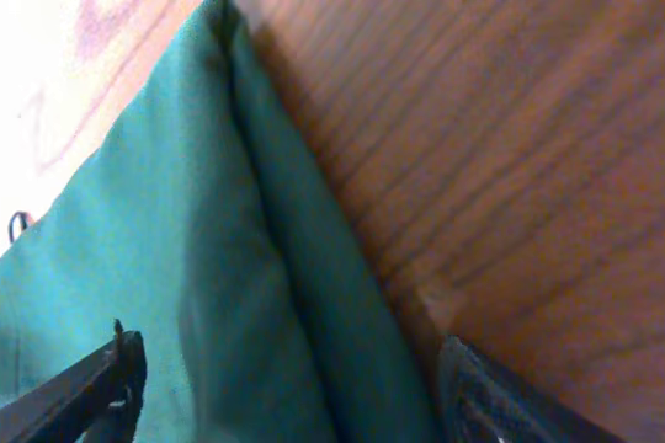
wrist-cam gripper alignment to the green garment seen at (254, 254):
10 millimeters to the left; 22 millimeters up
